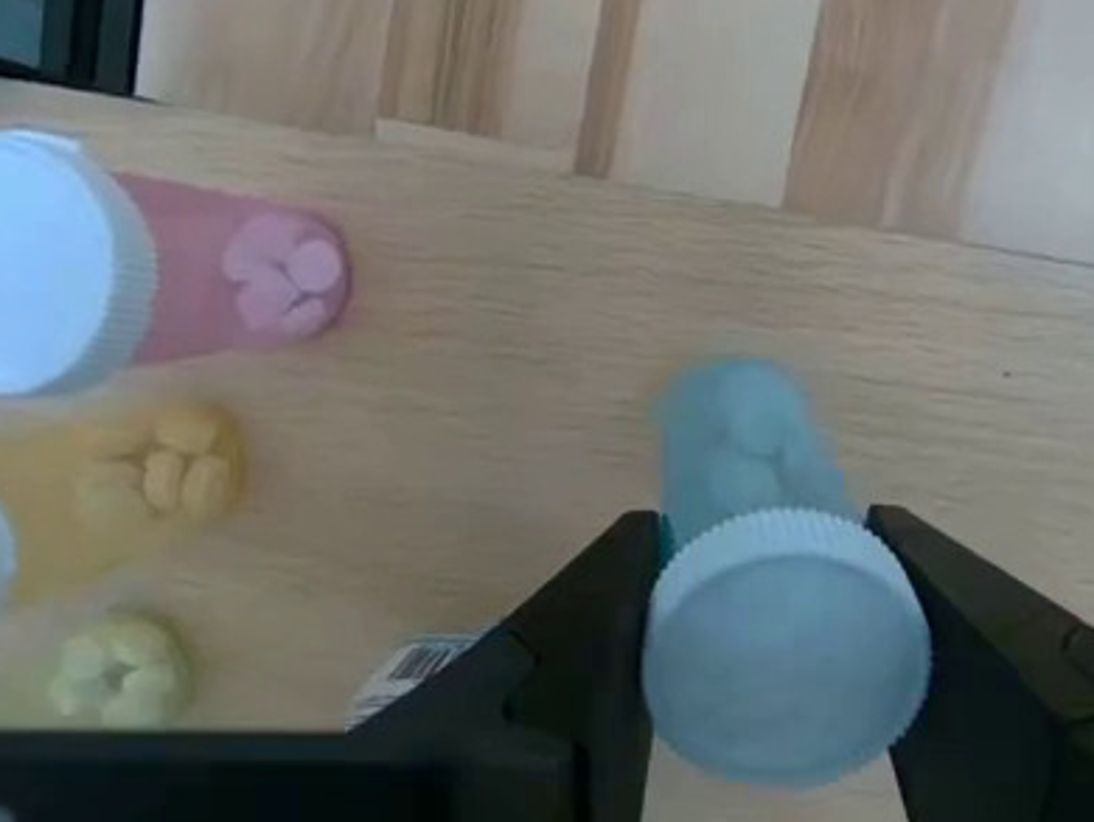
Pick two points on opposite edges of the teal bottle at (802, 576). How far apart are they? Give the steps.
Actual span ≈ 2.2 cm
Endpoints: (667, 566), (910, 584)
Apparent span = √((910 - 667)² + (584 - 566)²) = 244 px
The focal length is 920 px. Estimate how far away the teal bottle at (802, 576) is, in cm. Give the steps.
Distance from the camera = focal length · actual span / apparent span = 920 · 2.2 / 244 = 8.3 cm
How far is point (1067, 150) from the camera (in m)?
0.183
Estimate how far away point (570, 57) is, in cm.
18.8
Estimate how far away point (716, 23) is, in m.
0.185
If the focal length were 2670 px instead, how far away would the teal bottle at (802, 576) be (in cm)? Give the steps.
Distance from the camera = focal length · actual span / apparent span = 2670 · 2.2 / 244 = 24.1 cm
